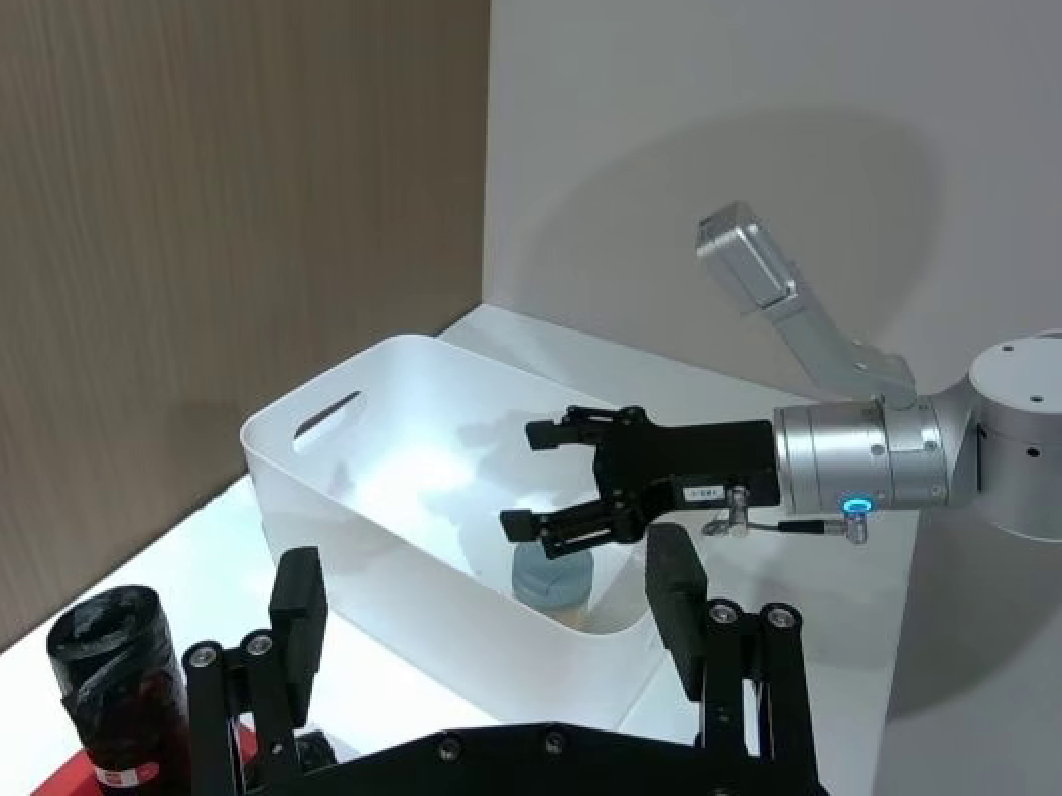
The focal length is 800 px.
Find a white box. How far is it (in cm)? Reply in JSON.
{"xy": [397, 478], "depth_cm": 67.0}
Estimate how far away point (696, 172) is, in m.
0.764
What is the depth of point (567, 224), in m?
0.862
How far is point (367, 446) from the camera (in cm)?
66.5
